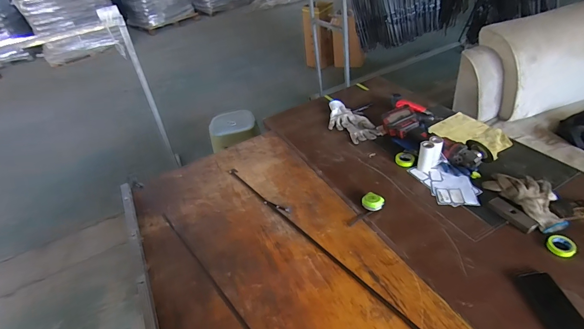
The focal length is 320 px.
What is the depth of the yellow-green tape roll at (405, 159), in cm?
114.9
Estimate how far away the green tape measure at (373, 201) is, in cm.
98.6
